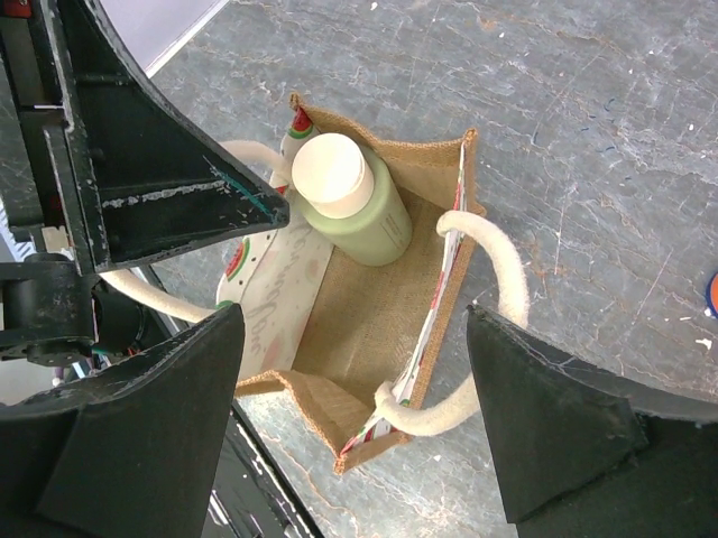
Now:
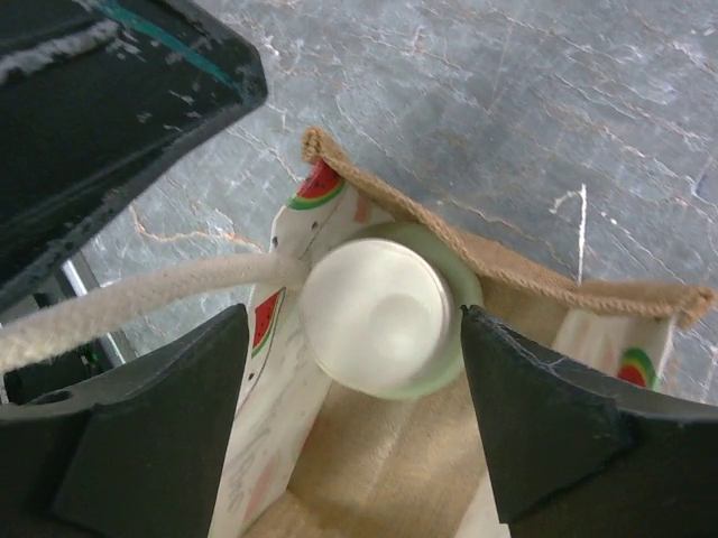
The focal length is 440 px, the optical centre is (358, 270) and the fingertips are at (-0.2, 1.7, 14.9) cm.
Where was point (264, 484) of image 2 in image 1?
[274, 352]
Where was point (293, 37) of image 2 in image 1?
[279, 81]
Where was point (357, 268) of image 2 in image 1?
[318, 145]
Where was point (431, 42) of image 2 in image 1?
[367, 75]
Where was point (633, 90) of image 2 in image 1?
[489, 89]
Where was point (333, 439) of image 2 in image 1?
[321, 336]
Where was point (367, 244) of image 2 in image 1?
[321, 138]
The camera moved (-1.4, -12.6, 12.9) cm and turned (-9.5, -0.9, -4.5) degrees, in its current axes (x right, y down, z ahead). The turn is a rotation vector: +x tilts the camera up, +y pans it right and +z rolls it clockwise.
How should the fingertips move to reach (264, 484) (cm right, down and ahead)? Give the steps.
Match in image 1: (274, 352)
Lens distortion: small
Without the rotation = (274, 352) rotated by (9.5, 0.9, 4.5) degrees = (279, 272)
Shift in y = 272 - 484 = -212 px
Pixels from centre = 272 - 270 = 2 px
Depth = (focal length × move down - pixels from centre × move ahead) / shift = (440 × (-12.6) - 2 × 12.9) / (-212) = (-5544 - 25.8) / (-212) = -5569.8 / (-212) = 26.3 cm
Right of the camera ≈ -5.7 cm
Down from the camera ≈ 13.0 cm
Offset = (right, down, depth) - fingertips = (-5.7, 13.0, 26.3) - (-0.2, 1.7, 14.9) = (-5.5, 11.3, 11.4) cm
Between the fingers? no
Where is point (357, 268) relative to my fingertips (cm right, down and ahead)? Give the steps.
Match in image 1: (318, 145)
Lens distortion: small
Without the rotation = (318, 145) rotated by (9.5, 0.9, 4.5) degrees = (336, 59)
Shift in y = 59 - 268 = -209 px
Pixels from centre = 59 - 270 = -211 px
Depth = (focal length × move down - pixels from centre × move ahead) / shift = (440 × (-12.6) - (-211) × 12.9) / (-209) = (-5544 - (-2721.9)) / (-209) = -2822.1 / (-209) = 13.5 cm
Right of the camera = (x - centre x) × depth / focal length = (357 - 358) × 13.5 / 440 = 0.0 cm
Down from the camera = (y - centre y) × depth / focal length = (268 - 270) × 13.5 / 440 = -0.1 cm
Offset = (right, down, depth) - fingertips = (0.0, -0.1, 13.5) - (-0.2, 1.7, 14.9) = (0.2, -1.8, -1.4) cm
Between the fingers? no
